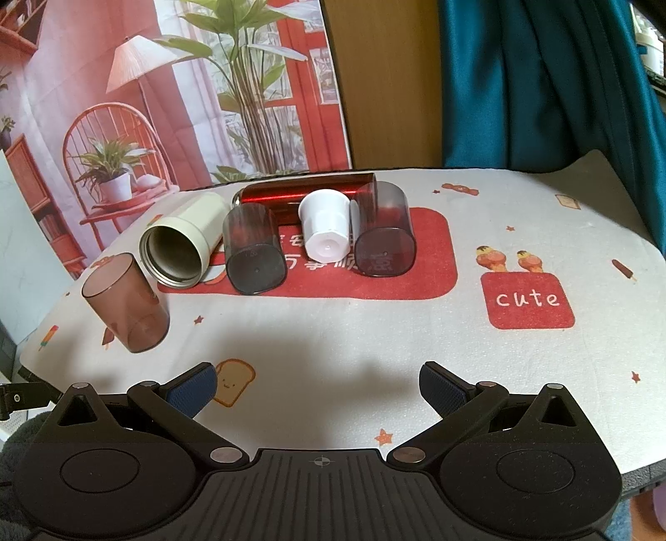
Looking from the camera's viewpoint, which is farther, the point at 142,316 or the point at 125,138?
the point at 125,138

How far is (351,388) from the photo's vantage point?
0.22 m

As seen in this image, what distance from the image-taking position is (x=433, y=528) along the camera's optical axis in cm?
3.5

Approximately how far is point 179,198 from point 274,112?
30.8cm

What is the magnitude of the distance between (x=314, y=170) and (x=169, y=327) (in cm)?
60.0

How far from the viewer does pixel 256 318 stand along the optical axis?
29.7 cm

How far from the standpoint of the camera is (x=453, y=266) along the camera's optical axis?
0.985ft

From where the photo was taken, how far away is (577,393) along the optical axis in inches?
6.72

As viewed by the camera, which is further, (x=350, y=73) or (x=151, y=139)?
(x=151, y=139)

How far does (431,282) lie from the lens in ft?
0.95

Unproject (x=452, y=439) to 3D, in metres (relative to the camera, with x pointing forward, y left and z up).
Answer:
(0.059, -0.029, -0.033)

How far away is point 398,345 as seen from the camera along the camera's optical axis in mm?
244

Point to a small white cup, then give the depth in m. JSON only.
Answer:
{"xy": [326, 228], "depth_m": 0.310}

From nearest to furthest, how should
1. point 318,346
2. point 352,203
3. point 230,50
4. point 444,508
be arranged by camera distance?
1. point 444,508
2. point 318,346
3. point 352,203
4. point 230,50

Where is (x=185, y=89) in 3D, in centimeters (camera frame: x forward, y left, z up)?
(61.1, 35.3, 51.2)

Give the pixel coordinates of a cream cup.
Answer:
(183, 239)

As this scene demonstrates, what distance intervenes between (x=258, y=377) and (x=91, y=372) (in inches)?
8.64

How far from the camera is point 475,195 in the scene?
1.329ft

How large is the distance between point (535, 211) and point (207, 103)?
0.75 m
